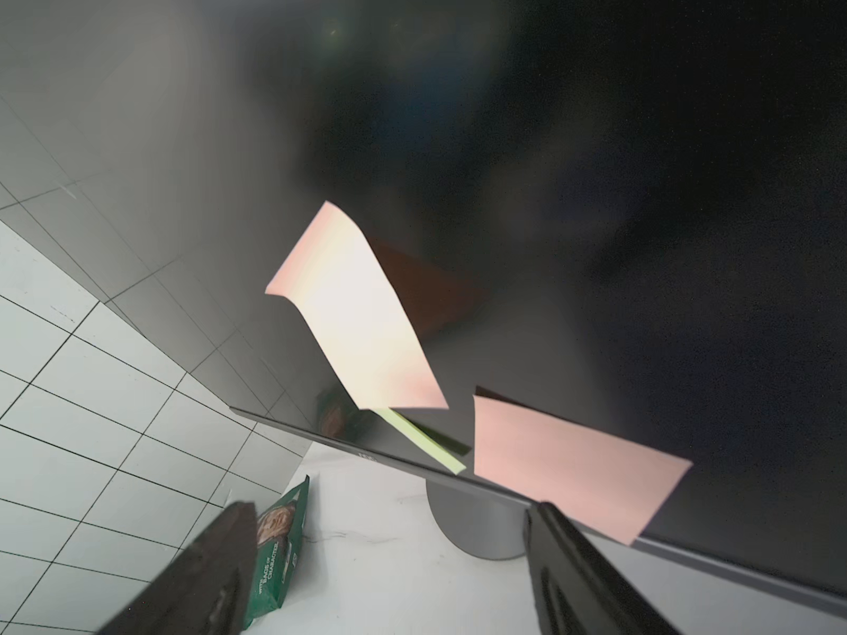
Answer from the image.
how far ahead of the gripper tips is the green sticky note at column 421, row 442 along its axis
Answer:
10.9 cm ahead.
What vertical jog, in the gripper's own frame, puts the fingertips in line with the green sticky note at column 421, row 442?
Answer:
You'd move 8.1 cm down.
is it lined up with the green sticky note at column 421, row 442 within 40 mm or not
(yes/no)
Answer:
No
